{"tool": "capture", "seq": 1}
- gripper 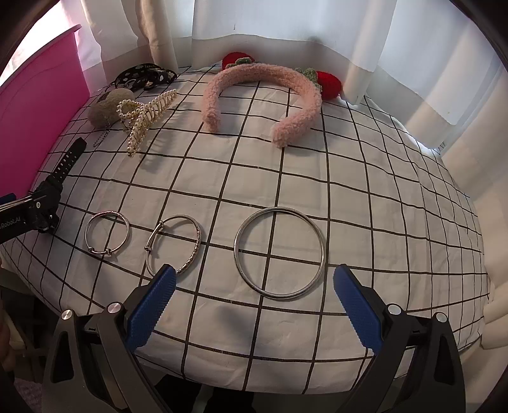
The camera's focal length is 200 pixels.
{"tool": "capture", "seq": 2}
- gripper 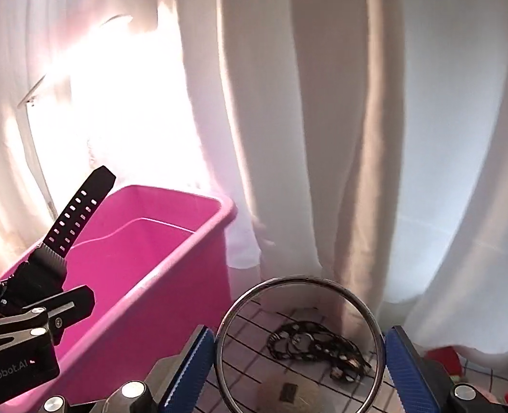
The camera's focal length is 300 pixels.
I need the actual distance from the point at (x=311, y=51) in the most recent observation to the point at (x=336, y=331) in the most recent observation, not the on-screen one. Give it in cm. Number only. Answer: 34.4
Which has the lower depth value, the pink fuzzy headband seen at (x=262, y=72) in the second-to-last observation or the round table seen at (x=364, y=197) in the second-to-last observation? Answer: round table
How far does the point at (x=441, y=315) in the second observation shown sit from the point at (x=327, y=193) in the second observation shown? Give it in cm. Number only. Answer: 17.2
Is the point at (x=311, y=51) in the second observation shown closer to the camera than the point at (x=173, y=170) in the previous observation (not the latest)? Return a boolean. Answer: false
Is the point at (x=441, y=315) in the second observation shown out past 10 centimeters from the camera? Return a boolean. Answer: true
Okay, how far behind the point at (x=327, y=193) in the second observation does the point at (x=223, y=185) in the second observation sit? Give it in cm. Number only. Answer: 6.7
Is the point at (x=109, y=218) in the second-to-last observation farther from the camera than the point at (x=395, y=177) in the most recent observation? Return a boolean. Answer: false
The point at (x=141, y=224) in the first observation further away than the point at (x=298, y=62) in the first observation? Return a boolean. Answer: false
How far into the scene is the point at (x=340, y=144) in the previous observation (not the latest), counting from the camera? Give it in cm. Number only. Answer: 19.6
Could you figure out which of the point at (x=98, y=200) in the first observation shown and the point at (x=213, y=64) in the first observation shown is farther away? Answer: point at (x=213, y=64) in the first observation shown
